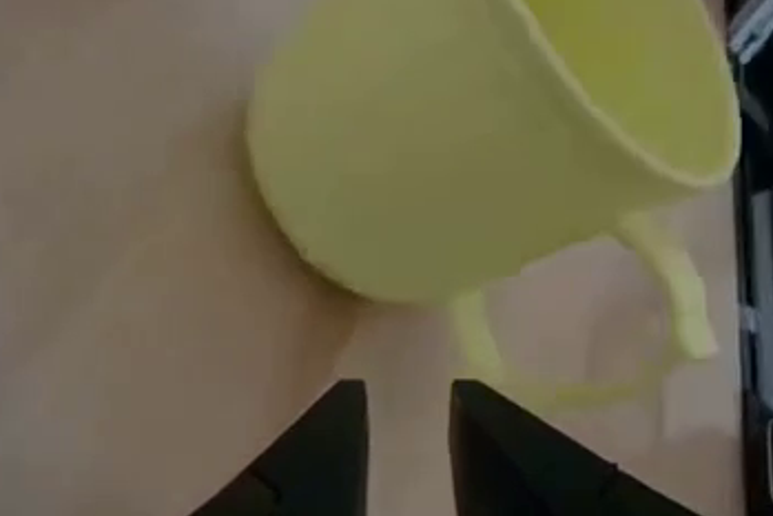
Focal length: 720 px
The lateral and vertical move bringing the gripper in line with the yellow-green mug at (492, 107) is 16 millimeters right and 43 millimeters up.
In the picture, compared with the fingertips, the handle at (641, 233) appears higher.
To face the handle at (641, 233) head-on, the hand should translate 48 millimeters right and 18 millimeters up.
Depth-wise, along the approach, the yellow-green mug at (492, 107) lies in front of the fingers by 35 millimeters.
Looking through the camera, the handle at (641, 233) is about 142 millimeters away.
